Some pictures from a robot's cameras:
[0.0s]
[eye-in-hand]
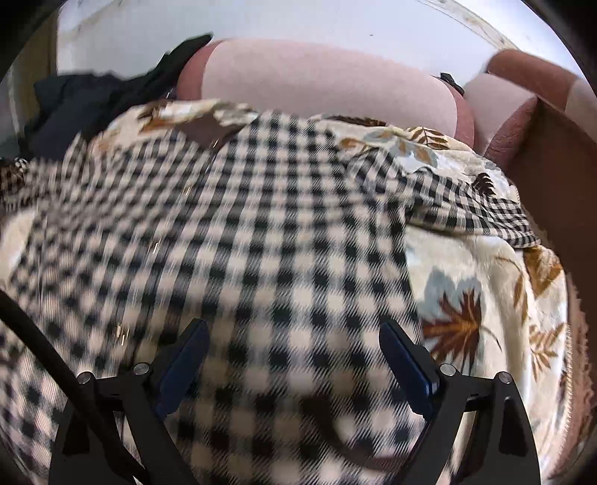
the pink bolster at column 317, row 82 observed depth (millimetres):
397
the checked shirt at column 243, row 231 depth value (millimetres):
195
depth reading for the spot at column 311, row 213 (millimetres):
214
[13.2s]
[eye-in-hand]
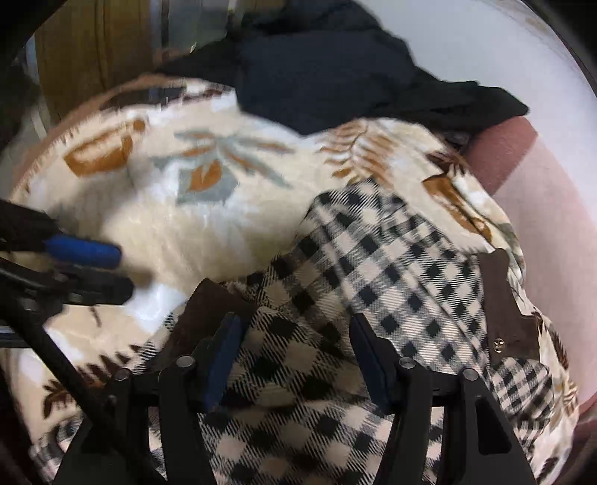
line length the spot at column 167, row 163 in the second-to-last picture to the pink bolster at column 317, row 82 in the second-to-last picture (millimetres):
366
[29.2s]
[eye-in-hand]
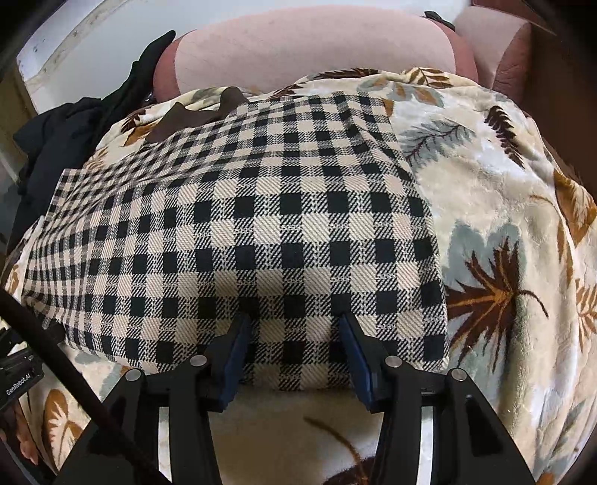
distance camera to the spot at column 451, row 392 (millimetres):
54
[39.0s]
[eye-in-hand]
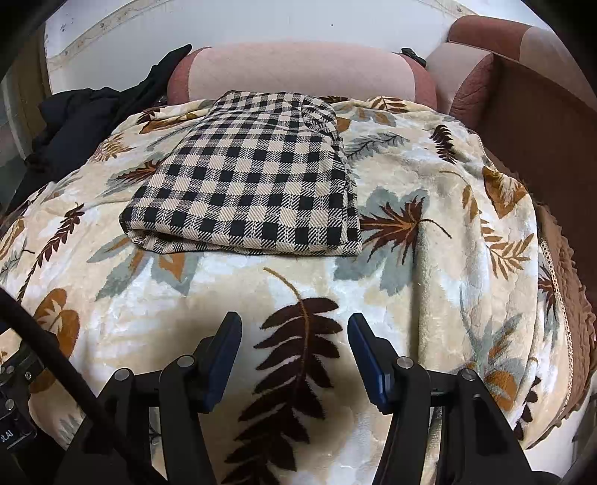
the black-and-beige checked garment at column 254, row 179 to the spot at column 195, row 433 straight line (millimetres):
197
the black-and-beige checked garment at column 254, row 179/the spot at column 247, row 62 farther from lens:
spot at column 247, row 62
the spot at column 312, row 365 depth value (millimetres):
134
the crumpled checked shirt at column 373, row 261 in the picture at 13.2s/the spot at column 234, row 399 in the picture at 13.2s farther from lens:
crumpled checked shirt at column 373, row 261 in the picture at 13.2s
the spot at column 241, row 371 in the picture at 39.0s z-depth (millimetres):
129
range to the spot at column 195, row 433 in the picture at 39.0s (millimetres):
44
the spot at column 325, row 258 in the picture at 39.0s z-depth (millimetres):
194
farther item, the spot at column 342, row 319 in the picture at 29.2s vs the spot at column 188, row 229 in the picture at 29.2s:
spot at column 188, row 229 in the picture at 29.2s
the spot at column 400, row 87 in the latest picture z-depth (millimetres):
456
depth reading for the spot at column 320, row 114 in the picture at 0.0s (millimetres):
438
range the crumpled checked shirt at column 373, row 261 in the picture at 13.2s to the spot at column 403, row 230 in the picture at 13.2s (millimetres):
57
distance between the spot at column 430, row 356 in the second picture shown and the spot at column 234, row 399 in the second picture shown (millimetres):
146
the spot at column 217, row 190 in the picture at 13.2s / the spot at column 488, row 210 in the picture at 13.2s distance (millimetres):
396
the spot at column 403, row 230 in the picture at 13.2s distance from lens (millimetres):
196
